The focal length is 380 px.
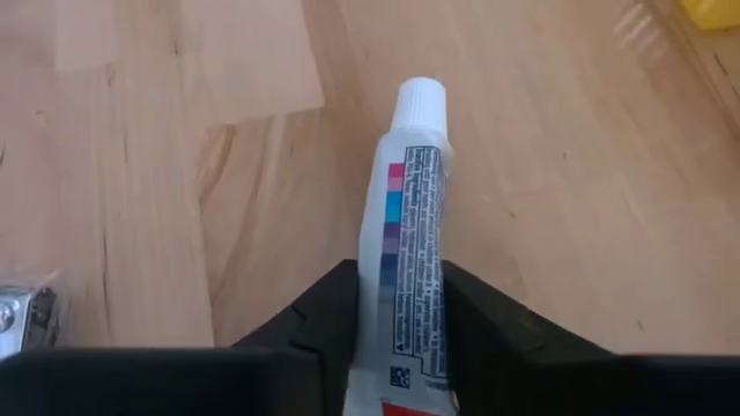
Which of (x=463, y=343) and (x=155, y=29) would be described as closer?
(x=463, y=343)

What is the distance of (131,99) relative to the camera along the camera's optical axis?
0.129 m

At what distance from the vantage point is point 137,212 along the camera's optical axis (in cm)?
11.7

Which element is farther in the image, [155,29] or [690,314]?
[155,29]

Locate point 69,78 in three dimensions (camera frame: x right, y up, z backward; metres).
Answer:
(-0.105, 0.047, -0.131)

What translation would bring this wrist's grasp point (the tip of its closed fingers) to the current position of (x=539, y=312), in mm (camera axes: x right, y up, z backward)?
(40, -12, -1)

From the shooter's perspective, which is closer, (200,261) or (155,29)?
(200,261)

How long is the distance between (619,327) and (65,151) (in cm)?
18.2

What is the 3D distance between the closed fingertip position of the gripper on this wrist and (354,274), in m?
0.021

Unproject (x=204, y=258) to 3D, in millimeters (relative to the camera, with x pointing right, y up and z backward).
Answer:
(-49, -14, -113)

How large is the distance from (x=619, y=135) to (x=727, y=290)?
0.187ft

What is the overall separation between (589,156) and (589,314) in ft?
0.171

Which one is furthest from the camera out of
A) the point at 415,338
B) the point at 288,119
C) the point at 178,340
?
the point at 288,119

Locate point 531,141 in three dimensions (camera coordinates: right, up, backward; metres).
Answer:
(0.055, 0.023, -0.127)

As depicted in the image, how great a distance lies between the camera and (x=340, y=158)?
0.124m

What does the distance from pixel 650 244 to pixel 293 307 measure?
0.113 meters

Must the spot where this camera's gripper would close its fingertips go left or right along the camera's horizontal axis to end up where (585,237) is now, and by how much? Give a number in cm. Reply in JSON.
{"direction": "right", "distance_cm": 5.8}

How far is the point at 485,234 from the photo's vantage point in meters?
0.117

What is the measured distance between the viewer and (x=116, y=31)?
13.8 cm

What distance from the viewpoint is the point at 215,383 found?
0.035 meters

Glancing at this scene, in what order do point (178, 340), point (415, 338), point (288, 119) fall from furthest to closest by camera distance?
point (288, 119) → point (178, 340) → point (415, 338)

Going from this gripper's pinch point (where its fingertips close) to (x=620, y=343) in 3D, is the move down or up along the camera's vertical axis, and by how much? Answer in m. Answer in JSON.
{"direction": "down", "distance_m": 0.020}

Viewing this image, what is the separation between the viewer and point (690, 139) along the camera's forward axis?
12.8 centimetres

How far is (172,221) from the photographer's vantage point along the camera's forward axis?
11.6 cm

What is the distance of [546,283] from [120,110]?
15.0cm

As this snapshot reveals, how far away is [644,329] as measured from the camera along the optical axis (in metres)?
0.109
